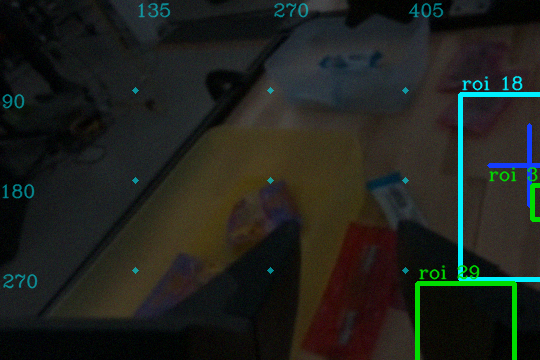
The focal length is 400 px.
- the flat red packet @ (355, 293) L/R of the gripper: right
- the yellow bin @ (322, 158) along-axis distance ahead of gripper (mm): 270
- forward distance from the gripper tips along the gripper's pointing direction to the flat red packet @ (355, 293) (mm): 152
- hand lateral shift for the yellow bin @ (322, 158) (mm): 2 to the left
